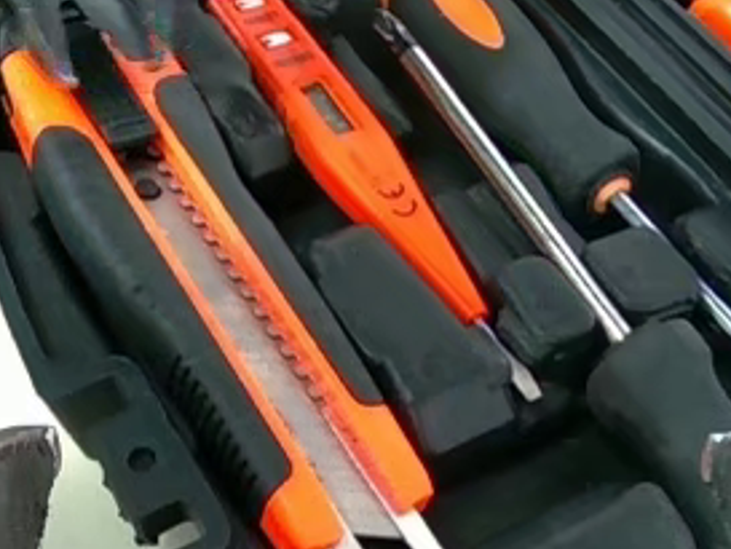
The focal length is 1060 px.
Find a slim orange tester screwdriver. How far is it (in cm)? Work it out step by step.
Pixel: (341, 140)
Opposite edges: (349, 213), (412, 171)
Size in the image = sqrt((412 - 349)^2 + (213 - 171)^2) = 76 px
Physical size ≈ 1.6 cm
Distance from the camera = focal length * physical size / size in the image = 1060 * 1.6 / 76 = 22.3 cm
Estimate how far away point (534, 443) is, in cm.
19.6
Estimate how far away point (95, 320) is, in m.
0.19
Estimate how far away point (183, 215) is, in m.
0.20
